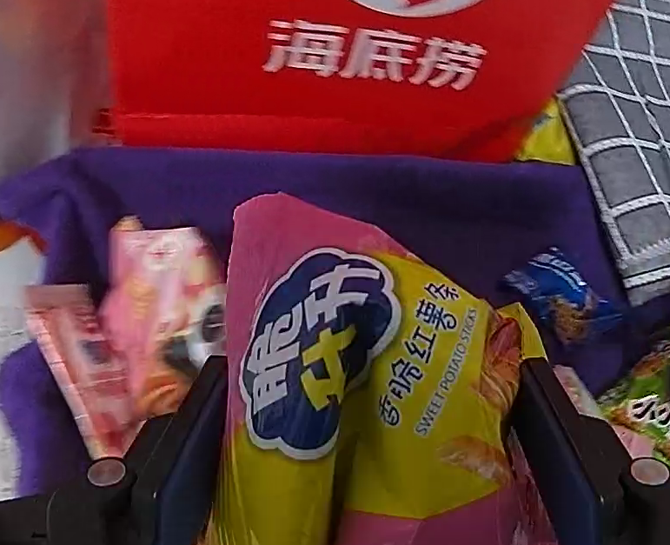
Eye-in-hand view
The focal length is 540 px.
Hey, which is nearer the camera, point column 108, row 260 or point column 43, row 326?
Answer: Point column 43, row 326
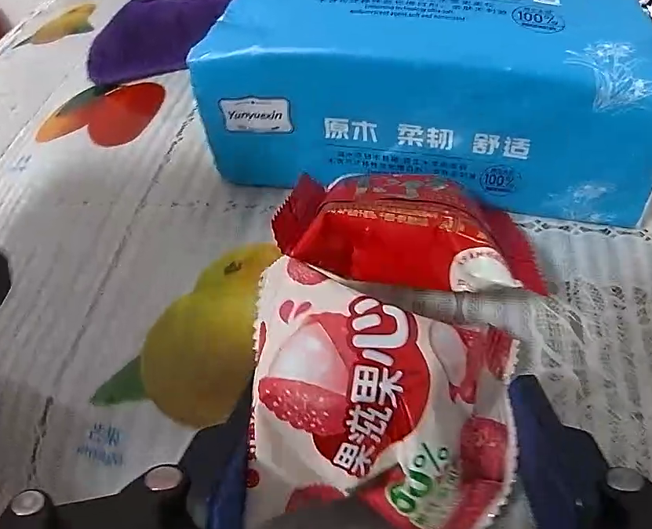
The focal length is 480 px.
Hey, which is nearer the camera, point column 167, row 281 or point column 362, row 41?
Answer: Point column 362, row 41
